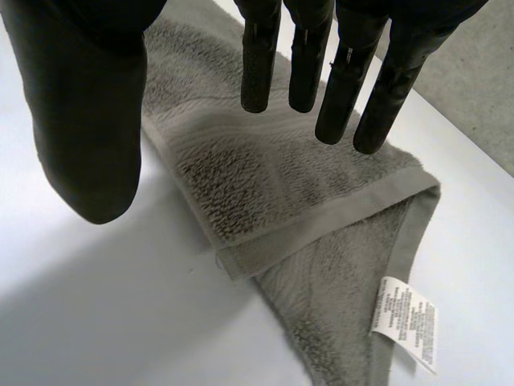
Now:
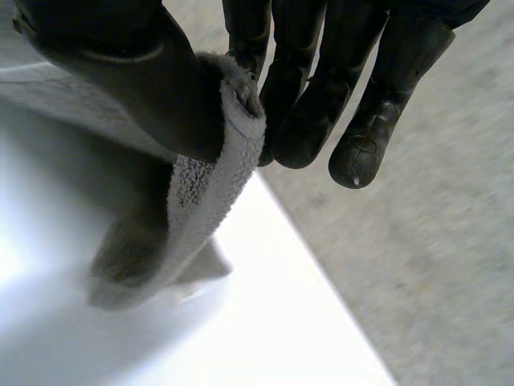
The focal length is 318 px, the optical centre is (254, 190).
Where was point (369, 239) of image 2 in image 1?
[487, 58]
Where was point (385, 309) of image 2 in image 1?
[513, 126]
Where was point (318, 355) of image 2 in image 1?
[457, 166]
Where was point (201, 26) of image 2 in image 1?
out of view
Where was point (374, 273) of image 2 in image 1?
[496, 93]
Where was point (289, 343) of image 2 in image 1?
[431, 156]
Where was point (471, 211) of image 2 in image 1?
out of view
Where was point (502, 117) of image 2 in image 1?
out of view
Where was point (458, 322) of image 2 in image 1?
out of view
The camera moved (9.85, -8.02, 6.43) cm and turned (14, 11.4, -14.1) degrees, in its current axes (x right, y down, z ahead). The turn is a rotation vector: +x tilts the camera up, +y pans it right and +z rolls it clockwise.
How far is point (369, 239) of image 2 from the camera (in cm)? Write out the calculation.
Match in image 1: (487, 58)
Lens distortion: small
Corrected for the turn = (487, 58) rotated by (-14, -11.4, 14.1) degrees = (406, 194)
Disparity in y = 194 - 239 = -45 px
Pixels from centre = 194 - 190 = 4 px
Depth = (focal length * move down - pixels from centre * move ahead) / disparity = (318 * (-8.02) - 4 * 6.43) / (-45) = (-2550.36 - 25.72) / (-45) = -2576.08 / (-45) = 57.2 cm
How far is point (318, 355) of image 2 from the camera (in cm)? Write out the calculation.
Match in image 1: (457, 166)
Lens distortion: small
Corrected for the turn = (457, 166) rotated by (-14, -11.4, 14.1) degrees = (372, 282)
Disparity in y = 282 - 355 = -73 px
Pixels from centre = 282 - 190 = 92 px
Depth = (focal length * move down - pixels from centre * move ahead) / disparity = (318 * (-8.02) - 92 * 6.43) / (-73) = (-2550.36 - 591.56) / (-73) = -3141.92 / (-73) = 43.0 cm
